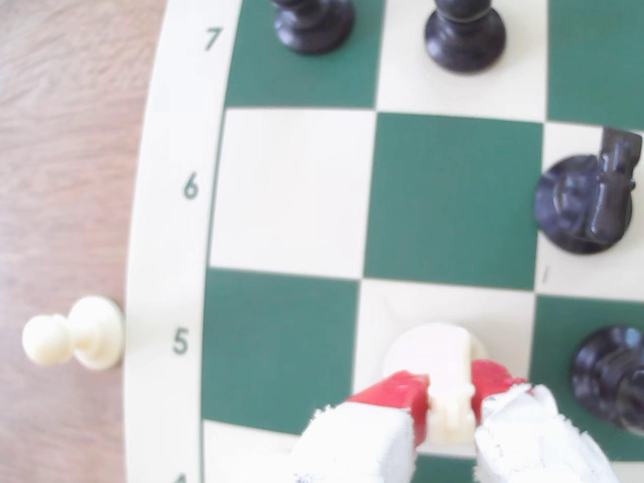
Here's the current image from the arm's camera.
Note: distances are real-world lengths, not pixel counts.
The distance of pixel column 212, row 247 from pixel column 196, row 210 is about 1.0 cm.
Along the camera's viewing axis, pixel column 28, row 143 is 16.4 cm out.
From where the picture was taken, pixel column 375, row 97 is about 13.9 cm away.
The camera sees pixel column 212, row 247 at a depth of 14.6 cm.
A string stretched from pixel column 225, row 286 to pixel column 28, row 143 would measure 8.0 cm.
